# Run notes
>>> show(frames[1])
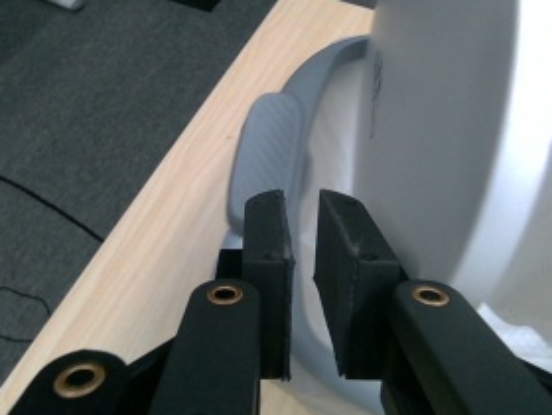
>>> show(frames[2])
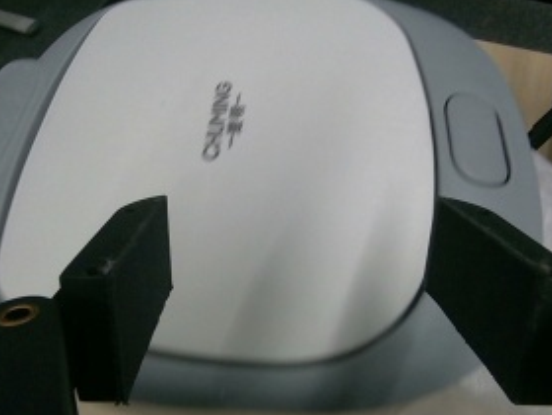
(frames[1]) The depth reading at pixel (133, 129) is 1.34 m.
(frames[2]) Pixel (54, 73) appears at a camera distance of 0.18 m.
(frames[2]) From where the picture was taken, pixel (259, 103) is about 0.17 m away.
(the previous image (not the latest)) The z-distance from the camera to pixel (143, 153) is 1.30 m.
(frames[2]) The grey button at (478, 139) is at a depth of 0.16 m.
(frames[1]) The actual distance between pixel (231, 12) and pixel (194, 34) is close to 0.17 m.
